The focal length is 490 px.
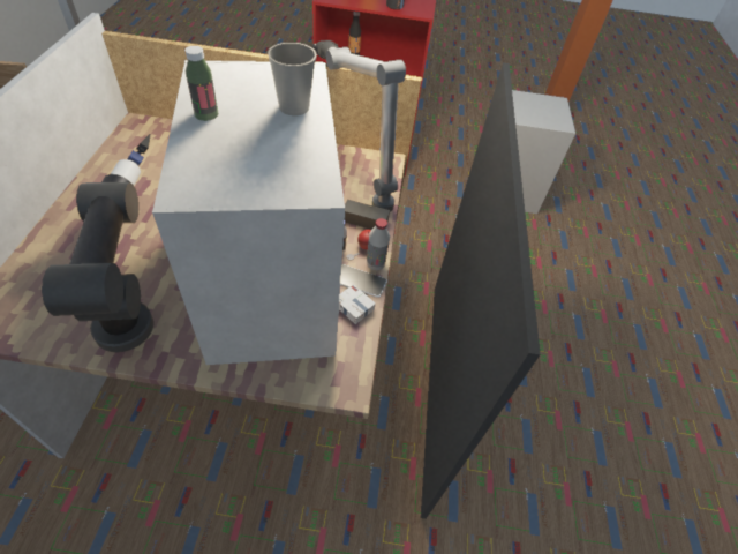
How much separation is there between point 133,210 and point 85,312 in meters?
0.384

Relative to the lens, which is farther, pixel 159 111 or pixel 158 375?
pixel 159 111

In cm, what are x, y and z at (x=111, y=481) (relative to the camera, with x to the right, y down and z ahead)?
(-90.3, 71.7, 170.2)

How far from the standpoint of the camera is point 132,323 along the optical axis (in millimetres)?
1176

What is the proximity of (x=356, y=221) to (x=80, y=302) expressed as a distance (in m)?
0.798

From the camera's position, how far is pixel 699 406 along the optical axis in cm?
208.3

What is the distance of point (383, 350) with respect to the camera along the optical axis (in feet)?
6.990

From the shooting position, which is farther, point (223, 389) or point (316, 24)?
point (316, 24)

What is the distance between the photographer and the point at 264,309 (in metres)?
1.036

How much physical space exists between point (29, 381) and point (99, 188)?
2.334 ft

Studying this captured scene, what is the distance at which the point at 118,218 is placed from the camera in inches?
46.77

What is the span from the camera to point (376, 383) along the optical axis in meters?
2.026

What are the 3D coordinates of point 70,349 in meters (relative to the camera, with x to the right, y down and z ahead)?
(-0.722, 0.175, 1.176)

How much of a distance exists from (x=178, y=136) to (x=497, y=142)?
87.4 centimetres

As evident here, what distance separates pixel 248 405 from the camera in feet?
6.297

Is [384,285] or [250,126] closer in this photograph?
[250,126]

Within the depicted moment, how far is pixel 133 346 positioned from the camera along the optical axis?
46.50 inches
